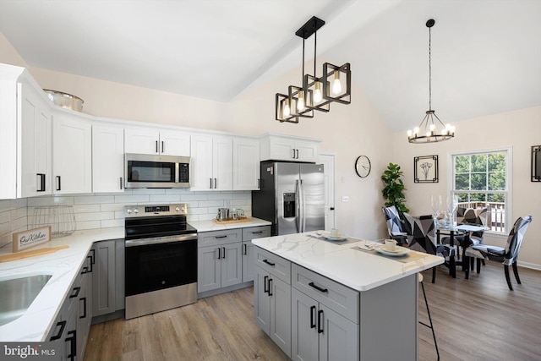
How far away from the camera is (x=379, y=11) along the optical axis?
6.52 ft

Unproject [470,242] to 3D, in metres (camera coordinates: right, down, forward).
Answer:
(3.12, 0.96, 3.87)

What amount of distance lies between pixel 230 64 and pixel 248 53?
0.31 metres

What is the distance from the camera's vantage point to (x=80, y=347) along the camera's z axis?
1.88m

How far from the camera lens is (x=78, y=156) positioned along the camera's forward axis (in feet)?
8.68

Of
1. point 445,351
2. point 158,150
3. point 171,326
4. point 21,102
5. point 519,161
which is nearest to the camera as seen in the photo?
point 21,102

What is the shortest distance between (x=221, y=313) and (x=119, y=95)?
9.99ft

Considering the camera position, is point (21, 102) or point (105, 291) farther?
point (105, 291)

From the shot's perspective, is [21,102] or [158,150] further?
[158,150]

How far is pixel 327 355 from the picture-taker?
5.29ft

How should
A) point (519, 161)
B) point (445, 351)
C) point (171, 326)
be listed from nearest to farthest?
point (445, 351), point (171, 326), point (519, 161)

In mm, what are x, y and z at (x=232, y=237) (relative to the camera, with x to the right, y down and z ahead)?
(-504, 771, 3328)

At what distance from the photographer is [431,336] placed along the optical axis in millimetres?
2396

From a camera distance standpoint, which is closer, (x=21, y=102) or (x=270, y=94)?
(x=21, y=102)

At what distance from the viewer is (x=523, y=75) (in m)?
3.94

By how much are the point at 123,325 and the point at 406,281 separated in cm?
278

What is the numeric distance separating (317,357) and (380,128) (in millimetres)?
5626

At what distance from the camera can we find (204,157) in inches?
137

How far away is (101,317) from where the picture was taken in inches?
105

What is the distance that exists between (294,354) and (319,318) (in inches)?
20.0

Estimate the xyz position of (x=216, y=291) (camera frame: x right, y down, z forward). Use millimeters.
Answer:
(-716, 1477, 3311)

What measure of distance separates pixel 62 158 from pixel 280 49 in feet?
8.08

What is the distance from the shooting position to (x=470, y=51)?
397 centimetres
